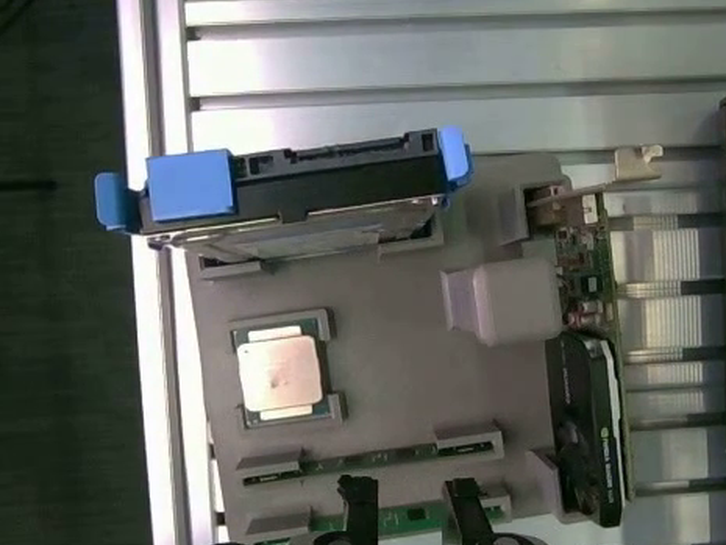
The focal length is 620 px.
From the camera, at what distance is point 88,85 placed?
122.4 cm

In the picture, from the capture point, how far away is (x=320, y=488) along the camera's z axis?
0.343 metres

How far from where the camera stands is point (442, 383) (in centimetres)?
34.5

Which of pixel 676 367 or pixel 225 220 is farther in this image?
pixel 676 367

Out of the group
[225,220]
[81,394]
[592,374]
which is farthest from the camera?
[81,394]

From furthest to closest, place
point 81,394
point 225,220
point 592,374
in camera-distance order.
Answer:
1. point 81,394
2. point 592,374
3. point 225,220

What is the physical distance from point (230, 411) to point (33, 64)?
1.149m

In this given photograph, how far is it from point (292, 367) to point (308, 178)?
15.6cm

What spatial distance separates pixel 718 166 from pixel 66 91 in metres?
1.202

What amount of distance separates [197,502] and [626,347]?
0.269 meters

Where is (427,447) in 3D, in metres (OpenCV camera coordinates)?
(0.036, 0.098, 0.339)

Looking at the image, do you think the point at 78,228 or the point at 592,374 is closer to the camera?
the point at 592,374

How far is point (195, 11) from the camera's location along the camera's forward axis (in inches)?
14.27

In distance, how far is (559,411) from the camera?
308 mm

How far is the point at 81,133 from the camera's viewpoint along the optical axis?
122.0 centimetres

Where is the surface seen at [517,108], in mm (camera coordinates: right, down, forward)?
(90, -95, 361)

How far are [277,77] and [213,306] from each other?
136 mm

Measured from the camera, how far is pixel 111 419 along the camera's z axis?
1.194 metres

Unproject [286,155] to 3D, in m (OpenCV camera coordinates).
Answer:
(-0.025, -0.038, 0.203)

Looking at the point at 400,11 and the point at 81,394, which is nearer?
the point at 400,11

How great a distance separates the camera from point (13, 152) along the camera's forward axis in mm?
1222

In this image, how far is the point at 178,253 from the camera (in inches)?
14.13

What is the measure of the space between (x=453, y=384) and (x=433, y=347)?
0.080ft
